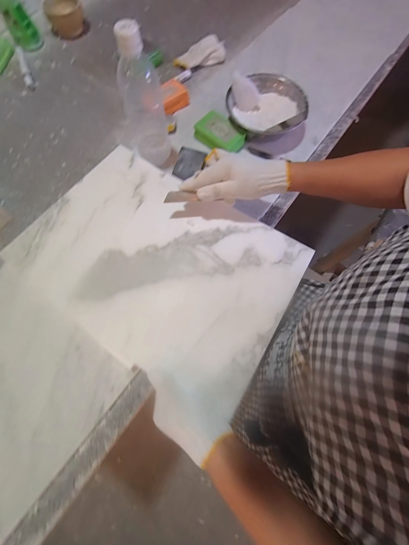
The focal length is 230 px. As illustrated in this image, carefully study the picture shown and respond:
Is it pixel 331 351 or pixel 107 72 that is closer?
pixel 331 351

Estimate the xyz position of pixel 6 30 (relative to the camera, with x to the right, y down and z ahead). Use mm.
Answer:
(-497, -608, 585)

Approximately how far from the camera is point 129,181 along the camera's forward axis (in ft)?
1.46

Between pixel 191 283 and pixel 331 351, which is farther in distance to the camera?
pixel 191 283

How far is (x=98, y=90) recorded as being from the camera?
0.54m

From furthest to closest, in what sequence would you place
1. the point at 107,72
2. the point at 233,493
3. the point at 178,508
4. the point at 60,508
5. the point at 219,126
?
the point at 178,508 → the point at 107,72 → the point at 219,126 → the point at 60,508 → the point at 233,493

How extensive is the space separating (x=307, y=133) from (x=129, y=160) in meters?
0.38

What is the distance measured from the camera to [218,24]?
2.029ft

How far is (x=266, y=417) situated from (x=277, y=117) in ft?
1.90

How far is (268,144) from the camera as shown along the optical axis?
0.49 metres

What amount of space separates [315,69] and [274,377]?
746 millimetres

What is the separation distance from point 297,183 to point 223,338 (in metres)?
0.25

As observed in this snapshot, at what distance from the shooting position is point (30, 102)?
21.42 inches

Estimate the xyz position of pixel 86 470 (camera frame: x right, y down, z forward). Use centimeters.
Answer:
(-16.7, 28.0, 32.9)

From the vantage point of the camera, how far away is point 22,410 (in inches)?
13.36

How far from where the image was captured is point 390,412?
0.14 metres

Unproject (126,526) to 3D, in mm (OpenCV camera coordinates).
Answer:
(-307, 1002, 921)

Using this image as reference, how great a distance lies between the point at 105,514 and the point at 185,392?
1063 millimetres

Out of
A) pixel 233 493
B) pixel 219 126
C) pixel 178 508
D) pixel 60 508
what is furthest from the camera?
pixel 178 508

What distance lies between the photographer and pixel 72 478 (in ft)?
1.06

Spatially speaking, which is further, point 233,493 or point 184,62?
point 184,62

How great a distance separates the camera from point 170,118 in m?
0.50

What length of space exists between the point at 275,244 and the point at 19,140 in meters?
0.59
